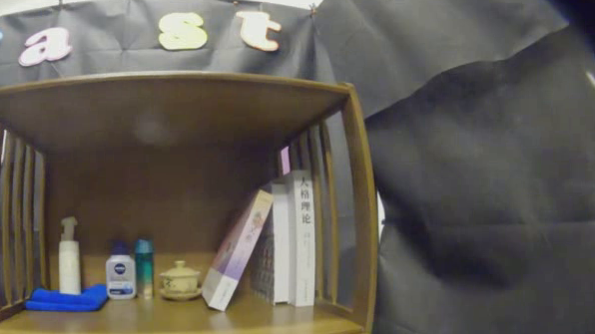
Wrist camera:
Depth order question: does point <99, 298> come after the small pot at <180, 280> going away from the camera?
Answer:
no
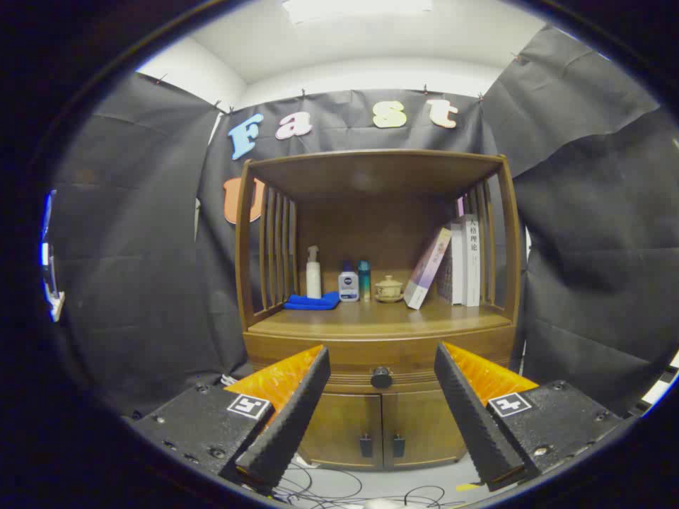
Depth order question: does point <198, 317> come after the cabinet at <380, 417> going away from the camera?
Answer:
yes
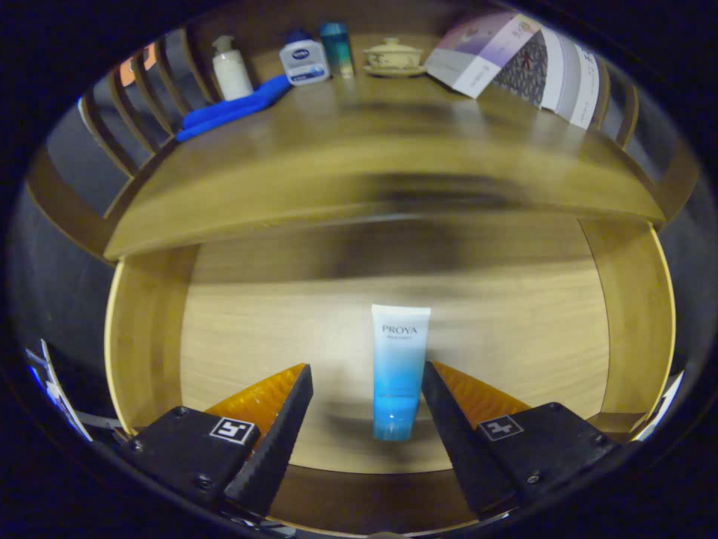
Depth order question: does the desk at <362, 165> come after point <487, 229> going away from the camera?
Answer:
no
